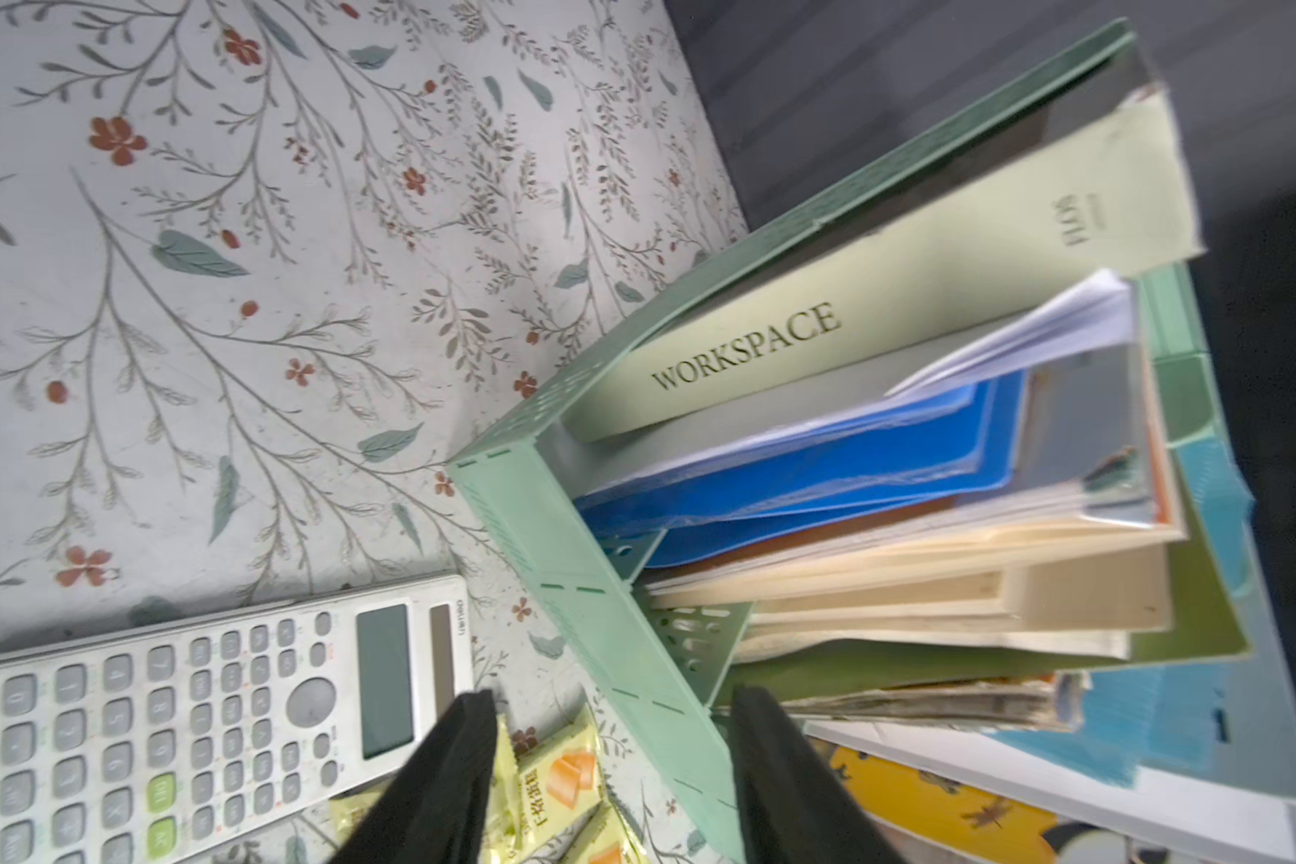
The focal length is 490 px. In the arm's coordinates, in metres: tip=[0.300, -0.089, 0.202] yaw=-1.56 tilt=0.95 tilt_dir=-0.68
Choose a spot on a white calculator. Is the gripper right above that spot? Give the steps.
White calculator: pixel (138, 744)
Where the gripper would land: (350, 619)
Offset right in the picture ≈ -0.065 m
Offset up in the picture ≈ -0.034 m
Picture right, in the arm's axes = (cos(yaw), sin(yaw)) = (cos(-1.56), sin(-1.56)) = (0.011, -1.000)
Picture up, in the arm's axes = (-sin(yaw), cos(yaw)) = (1.000, 0.011)
Move = offset right × picture right + offset up × picture up = -0.065 × (0.011, -1.000) + (-0.034) × (1.000, 0.011) = (-0.035, 0.065) m
New position = tip + move = (0.300, -0.089) + (-0.035, 0.065) = (0.265, -0.024) m
Distance to move = √((-0.035)² + 0.065²) = 0.074 m
Lined up (within 0.02 m)? 0.074 ≥ 0.02, so no
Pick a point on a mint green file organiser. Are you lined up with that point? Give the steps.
Mint green file organiser: pixel (653, 656)
Where the gripper would land: (350, 619)
Offset right in the picture ≈ 0.122 m
Offset up in the picture ≈ -0.020 m
Picture right, in the arm's axes = (cos(yaw), sin(yaw)) = (cos(-1.56), sin(-1.56)) = (0.011, -1.000)
Picture up, in the arm's axes = (-sin(yaw), cos(yaw)) = (1.000, 0.011)
Move = offset right × picture right + offset up × picture up = 0.122 × (0.011, -1.000) + (-0.020) × (1.000, 0.011) = (-0.019, -0.122) m
New position = tip + move = (0.300, -0.089) + (-0.019, -0.122) = (0.281, -0.211) m
Distance to move = √((-0.019)² + (-0.122)²) = 0.123 m
Lined up (within 0.02 m)? 0.123 ≥ 0.02, so no
